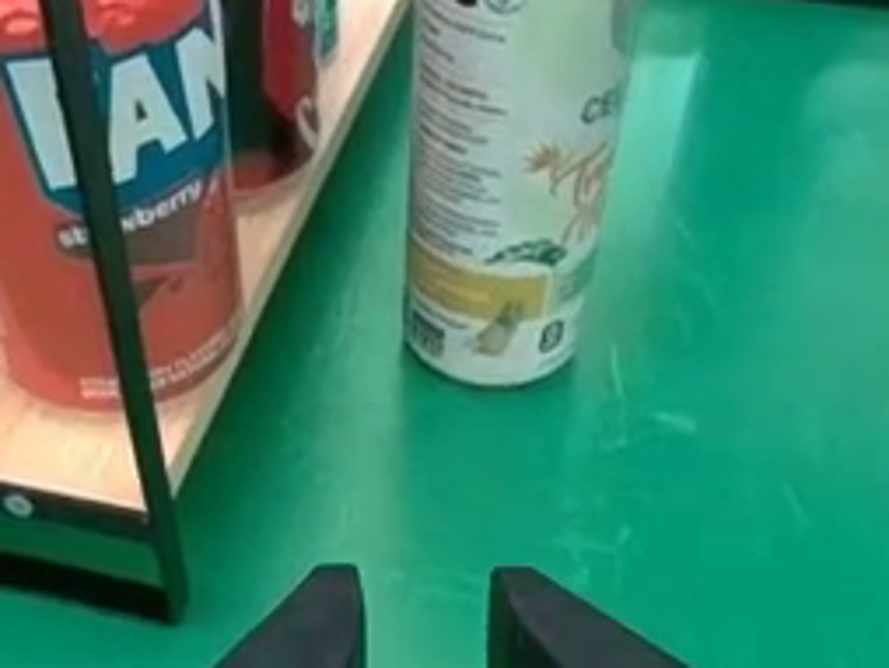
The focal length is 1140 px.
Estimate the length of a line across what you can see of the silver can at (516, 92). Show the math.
Real span ≈ 5.4 cm
Endpoints: (417, 79), (622, 106)
Span in the image = sqrt((622 - 417)^2 + (106 - 79)^2) = 207 px
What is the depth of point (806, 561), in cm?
31.5
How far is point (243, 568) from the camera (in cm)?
31.6
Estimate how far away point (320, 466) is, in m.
0.343
